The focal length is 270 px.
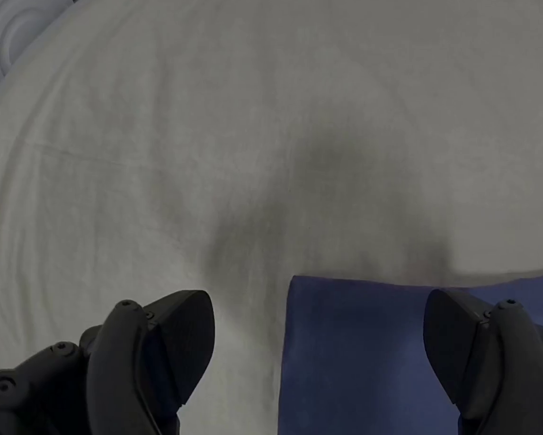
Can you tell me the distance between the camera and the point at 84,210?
0.635ft

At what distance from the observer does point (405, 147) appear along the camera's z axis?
16.0 cm

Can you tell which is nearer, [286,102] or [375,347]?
[375,347]

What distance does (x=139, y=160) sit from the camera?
7.81 inches

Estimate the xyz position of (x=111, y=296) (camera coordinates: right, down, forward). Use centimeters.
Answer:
(-11.2, 5.8, 16.5)

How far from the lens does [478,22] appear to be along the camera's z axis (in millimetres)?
199

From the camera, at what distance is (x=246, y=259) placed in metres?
0.157

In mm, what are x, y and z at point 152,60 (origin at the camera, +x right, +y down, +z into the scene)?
(-141, -165, 248)

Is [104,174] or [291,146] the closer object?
[291,146]

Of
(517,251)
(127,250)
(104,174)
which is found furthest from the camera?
(104,174)

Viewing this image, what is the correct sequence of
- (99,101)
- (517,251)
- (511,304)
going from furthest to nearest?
(99,101) → (517,251) → (511,304)

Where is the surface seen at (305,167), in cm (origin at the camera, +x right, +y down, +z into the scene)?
(2.1, -3.2, 16.9)

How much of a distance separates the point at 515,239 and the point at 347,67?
0.615ft

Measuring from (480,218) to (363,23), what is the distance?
22.7 centimetres

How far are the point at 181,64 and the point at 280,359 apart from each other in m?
0.267

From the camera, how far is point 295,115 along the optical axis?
185 millimetres

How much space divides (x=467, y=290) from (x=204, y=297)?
139mm

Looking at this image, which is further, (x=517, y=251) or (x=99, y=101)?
(x=99, y=101)

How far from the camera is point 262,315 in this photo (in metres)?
0.145

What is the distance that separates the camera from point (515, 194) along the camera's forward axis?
132mm

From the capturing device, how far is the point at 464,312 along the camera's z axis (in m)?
0.072

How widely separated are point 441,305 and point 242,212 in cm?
12.1

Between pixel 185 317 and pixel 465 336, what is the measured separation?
0.320 feet
